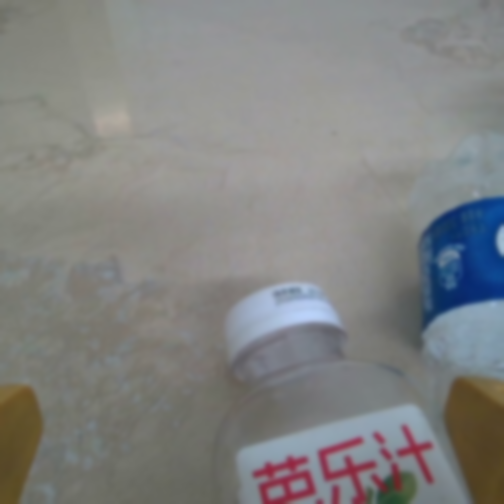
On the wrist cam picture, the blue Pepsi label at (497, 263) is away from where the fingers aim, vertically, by 1.2 cm up.
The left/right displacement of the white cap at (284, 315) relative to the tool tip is 1.4 cm right.
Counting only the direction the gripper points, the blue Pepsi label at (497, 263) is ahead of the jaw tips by 4.3 cm.
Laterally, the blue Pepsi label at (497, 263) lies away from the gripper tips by 8.1 cm right.
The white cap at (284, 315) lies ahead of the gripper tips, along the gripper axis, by 3.7 cm.
